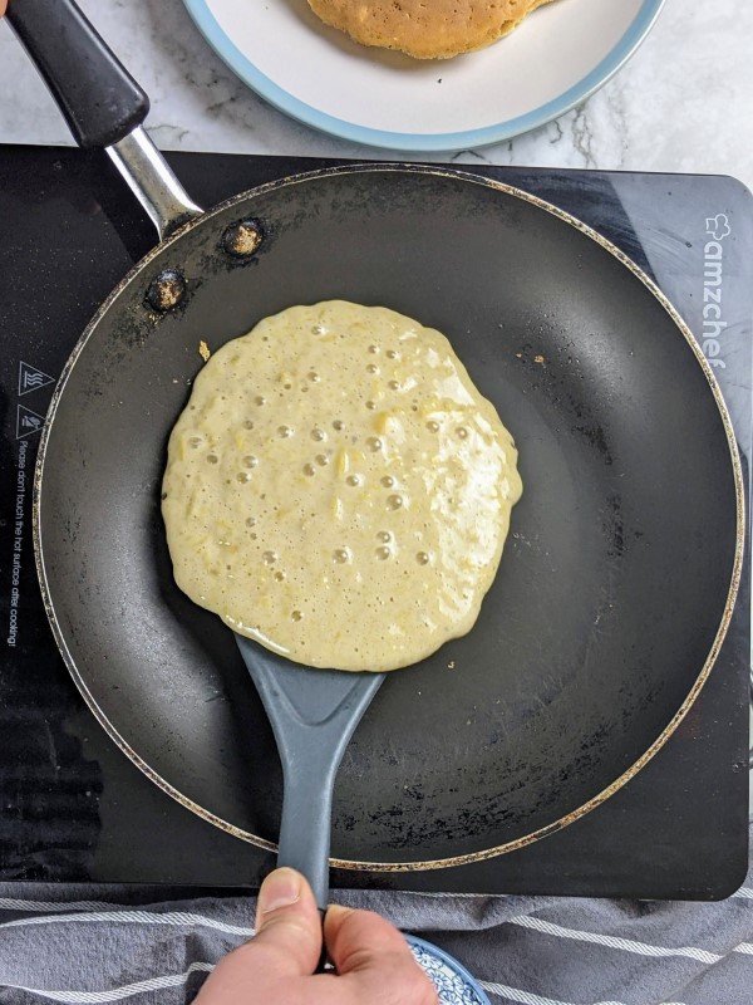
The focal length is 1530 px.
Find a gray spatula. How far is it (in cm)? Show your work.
Location: (309, 748)
Edge pixels: (304, 667), (321, 908)
Apparent size = √((321 − 304)² + (908 − 667)²) = 242 px
Physical size ≈ 9.3 cm
Depth = focal length × physical size ÷ apparent size = 1530 × 9.3 ÷ 242 = 58.8 cm
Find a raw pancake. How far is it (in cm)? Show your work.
Location: (340, 489)
Edge pixels: (285, 310), (393, 667)
Apparent size = √((393 − 285)² + (667 − 310)²) = 373 px
Physical size ≈ 14.5 cm
Depth = focal length × physical size ÷ apparent size = 1530 × 14.5 ÷ 373 = 59.5 cm
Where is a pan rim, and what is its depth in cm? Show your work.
Location: (726, 609)
Edge pixels: (98, 308), (685, 710)
Apparent size = √((685 − 98)² + (710 − 308)²) = 711 px
Physical size ≈ 27.7 cm
Depth = focal length × physical size ÷ apparent size = 1530 × 27.7 ÷ 711 = 59.6 cm
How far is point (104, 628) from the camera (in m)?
0.607
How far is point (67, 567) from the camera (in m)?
0.600
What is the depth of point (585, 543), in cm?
62.2
